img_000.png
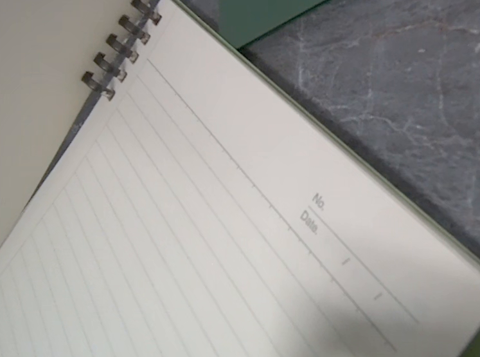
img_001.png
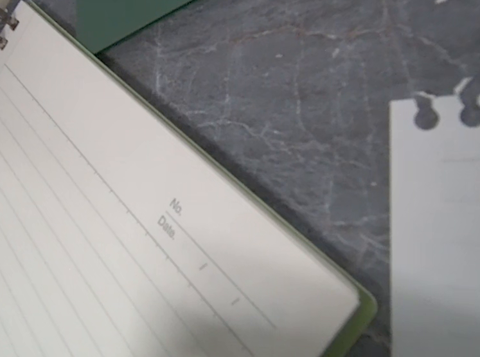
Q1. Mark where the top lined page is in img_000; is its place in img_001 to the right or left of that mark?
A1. Left

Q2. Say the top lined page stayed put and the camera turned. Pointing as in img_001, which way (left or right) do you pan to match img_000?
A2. Left

